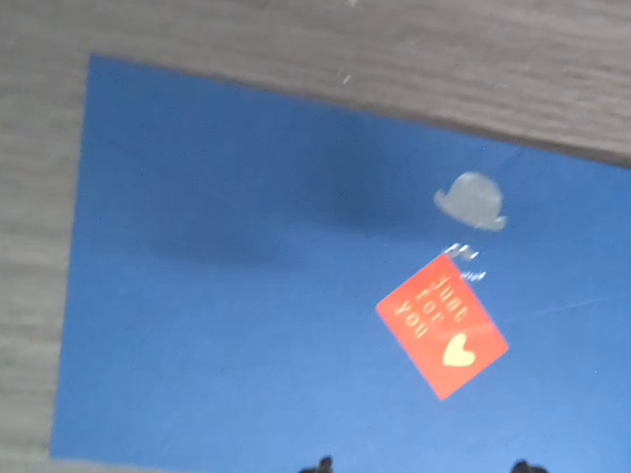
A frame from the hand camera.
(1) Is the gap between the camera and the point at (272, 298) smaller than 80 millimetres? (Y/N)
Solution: N
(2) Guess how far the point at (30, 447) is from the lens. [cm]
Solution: Roughly 15.6 centimetres
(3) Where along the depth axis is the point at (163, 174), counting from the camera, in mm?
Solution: Roughly 144 millimetres
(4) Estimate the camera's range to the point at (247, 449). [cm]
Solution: Roughly 15.1 centimetres
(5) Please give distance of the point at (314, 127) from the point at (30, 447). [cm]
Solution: Roughly 12.1 centimetres
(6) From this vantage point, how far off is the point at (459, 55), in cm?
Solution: Roughly 13.3 centimetres
